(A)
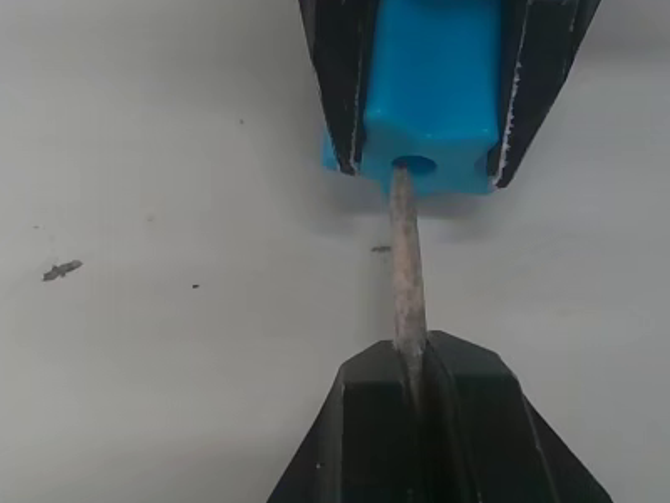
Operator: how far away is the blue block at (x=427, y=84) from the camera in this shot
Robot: ~10.4 cm
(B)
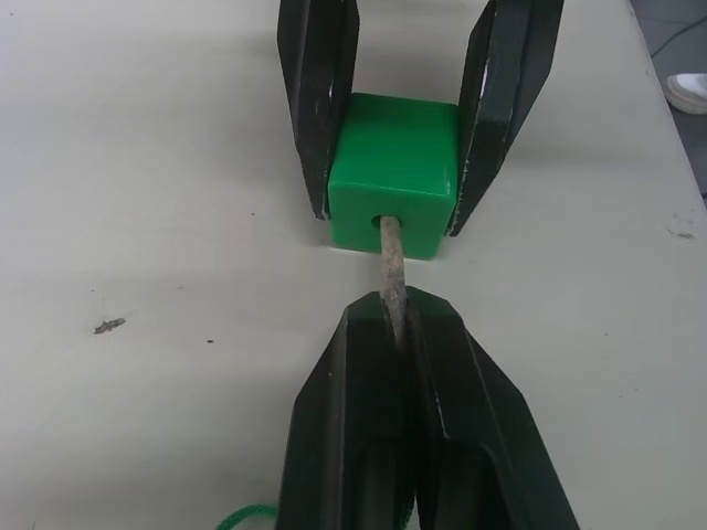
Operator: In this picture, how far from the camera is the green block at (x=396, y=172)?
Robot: ~9.4 cm
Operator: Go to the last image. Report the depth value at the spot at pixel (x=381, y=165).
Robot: ~9.5 cm
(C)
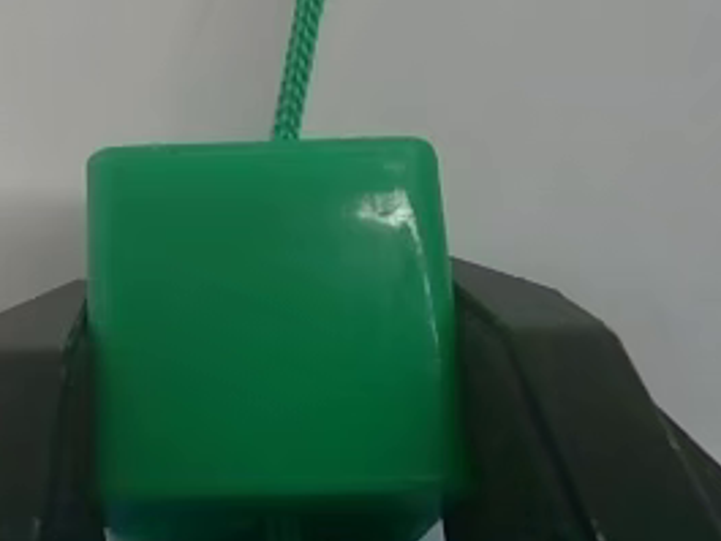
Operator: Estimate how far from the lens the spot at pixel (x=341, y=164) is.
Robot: ~8.6 cm
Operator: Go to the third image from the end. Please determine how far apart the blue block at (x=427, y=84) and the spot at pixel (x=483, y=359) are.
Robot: ~4.6 cm
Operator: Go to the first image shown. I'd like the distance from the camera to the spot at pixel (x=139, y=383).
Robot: ~11.1 cm
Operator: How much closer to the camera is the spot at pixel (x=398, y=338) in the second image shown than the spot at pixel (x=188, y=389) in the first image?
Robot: 2.8 cm
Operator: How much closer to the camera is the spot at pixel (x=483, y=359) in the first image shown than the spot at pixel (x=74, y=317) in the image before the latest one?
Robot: 2.6 cm
